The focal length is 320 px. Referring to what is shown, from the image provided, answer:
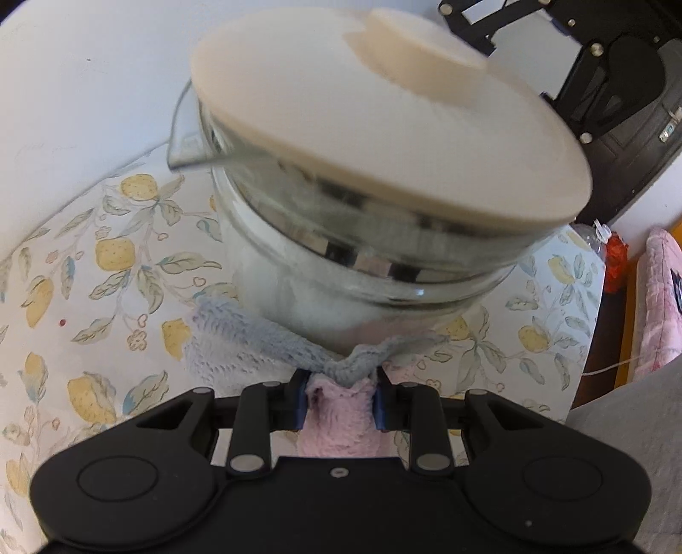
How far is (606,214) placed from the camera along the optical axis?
4.089 ft

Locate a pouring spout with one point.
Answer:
(187, 144)

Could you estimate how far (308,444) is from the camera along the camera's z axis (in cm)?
12.8

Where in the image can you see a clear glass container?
(341,272)

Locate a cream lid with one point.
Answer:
(383,127)

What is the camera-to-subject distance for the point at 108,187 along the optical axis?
0.251 m

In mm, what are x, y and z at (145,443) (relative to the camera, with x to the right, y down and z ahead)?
(-45, 35, 58)

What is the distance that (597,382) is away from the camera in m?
1.046

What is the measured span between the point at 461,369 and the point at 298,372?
6.47 inches

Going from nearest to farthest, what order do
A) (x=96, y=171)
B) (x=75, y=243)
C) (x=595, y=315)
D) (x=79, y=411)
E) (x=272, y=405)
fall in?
(x=272, y=405), (x=79, y=411), (x=75, y=243), (x=96, y=171), (x=595, y=315)

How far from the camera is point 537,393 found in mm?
239

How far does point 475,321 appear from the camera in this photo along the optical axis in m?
0.260

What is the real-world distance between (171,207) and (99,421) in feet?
0.636

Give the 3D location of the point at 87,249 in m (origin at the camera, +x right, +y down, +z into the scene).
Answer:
(-0.229, -0.040, 0.218)

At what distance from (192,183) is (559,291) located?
40.7cm

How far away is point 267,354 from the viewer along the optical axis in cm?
13.2

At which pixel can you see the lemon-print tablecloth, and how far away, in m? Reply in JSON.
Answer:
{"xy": [106, 255], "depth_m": 0.221}

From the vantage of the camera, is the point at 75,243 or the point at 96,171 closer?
the point at 75,243

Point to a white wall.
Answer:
[85, 64]

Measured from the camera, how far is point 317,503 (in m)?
0.049

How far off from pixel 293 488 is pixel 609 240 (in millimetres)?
1796

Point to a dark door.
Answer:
[640, 149]

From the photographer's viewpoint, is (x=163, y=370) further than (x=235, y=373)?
Yes
